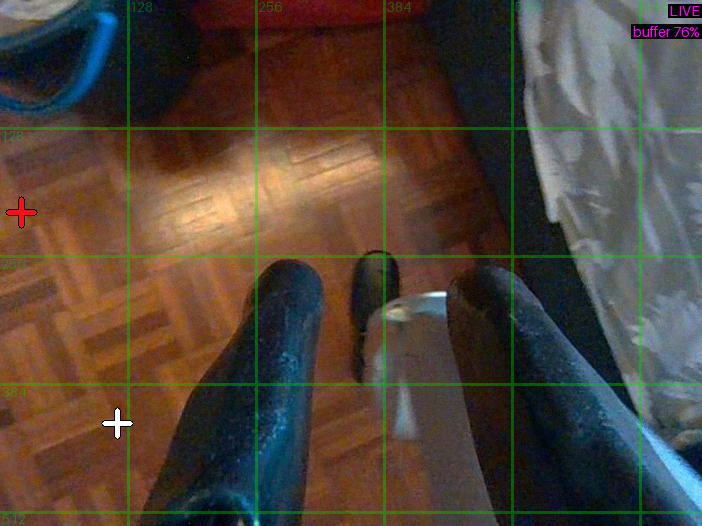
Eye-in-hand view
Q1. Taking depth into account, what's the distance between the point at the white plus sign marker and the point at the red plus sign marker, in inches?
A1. 12.7

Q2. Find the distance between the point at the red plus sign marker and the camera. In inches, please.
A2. 24.1

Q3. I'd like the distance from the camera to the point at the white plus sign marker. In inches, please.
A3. 24.4

